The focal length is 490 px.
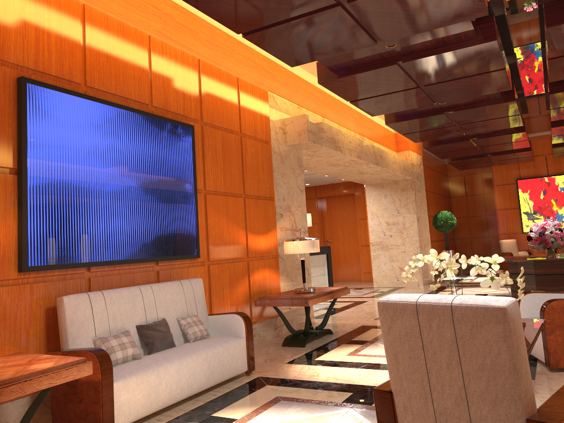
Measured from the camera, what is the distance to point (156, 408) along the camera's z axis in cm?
354

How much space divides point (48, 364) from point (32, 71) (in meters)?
2.27

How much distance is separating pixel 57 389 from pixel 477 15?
4793 mm

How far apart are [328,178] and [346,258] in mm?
3357

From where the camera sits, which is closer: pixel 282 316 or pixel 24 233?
pixel 24 233

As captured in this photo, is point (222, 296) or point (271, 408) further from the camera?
point (222, 296)

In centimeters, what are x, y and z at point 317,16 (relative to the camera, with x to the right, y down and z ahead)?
(33, -162, 451)

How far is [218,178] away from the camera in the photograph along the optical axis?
5.76 metres

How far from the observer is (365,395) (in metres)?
3.79

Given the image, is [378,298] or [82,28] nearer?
[82,28]

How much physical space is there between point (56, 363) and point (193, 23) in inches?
163

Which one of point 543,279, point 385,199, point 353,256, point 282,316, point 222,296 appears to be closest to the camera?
point 222,296

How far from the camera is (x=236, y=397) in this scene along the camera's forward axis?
3958mm

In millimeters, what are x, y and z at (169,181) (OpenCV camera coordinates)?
(-1135, -106, 4944)

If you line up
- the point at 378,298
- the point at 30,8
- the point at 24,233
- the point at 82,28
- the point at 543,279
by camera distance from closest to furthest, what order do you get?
the point at 24,233
the point at 30,8
the point at 82,28
the point at 543,279
the point at 378,298

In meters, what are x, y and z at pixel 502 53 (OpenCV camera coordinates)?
(2.67, -1.68, 5.93)

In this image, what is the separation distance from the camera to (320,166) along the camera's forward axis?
9645 millimetres

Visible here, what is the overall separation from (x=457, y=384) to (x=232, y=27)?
3.80 m

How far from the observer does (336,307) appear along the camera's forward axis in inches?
364

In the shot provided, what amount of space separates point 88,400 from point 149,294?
3.77ft

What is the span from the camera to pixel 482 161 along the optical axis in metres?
14.1

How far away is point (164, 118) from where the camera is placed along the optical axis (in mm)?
4968

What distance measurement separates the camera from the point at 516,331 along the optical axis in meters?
1.64
